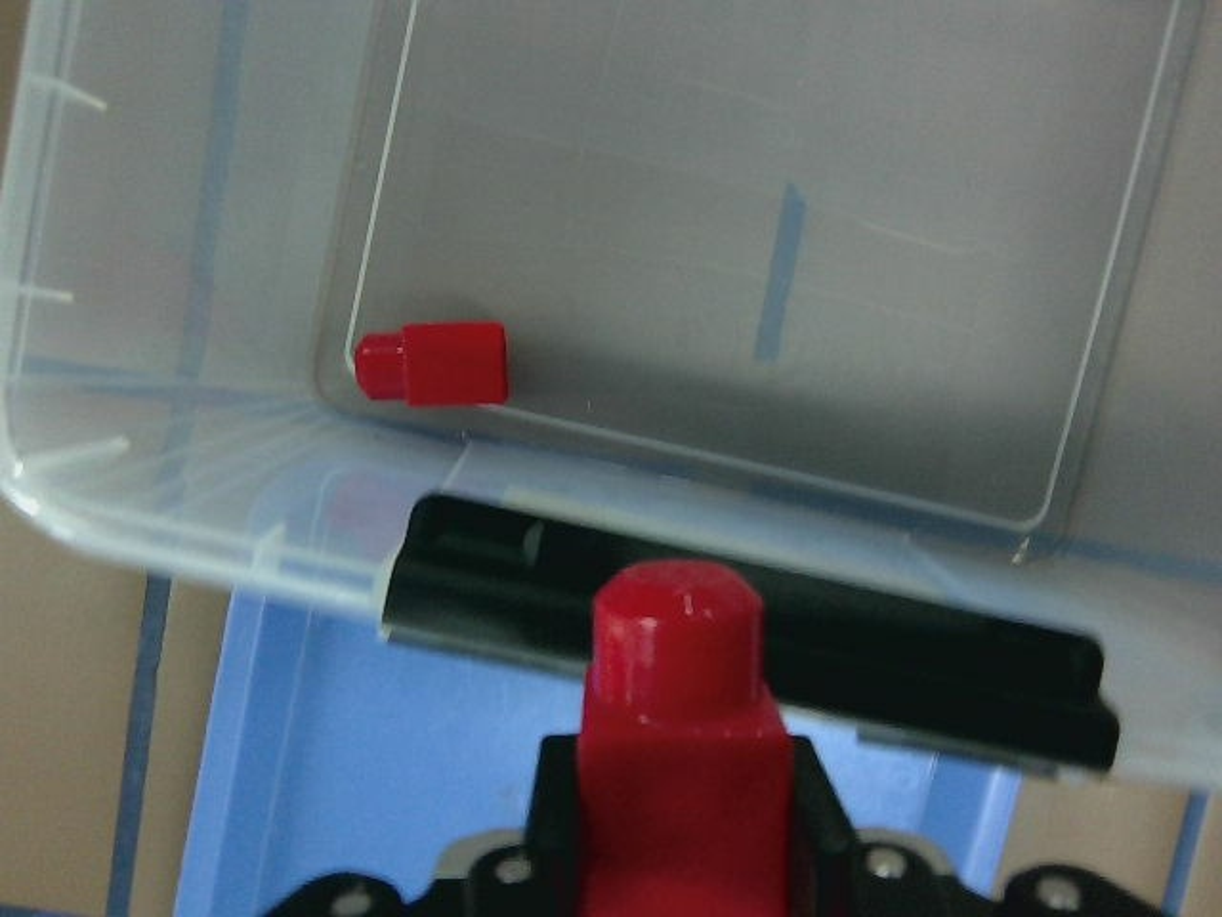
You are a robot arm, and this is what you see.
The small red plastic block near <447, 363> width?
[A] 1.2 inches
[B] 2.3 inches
A
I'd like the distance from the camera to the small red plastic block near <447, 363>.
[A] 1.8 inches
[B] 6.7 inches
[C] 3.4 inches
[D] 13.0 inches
D
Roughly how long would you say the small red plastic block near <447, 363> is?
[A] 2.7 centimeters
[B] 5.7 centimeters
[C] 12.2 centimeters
B
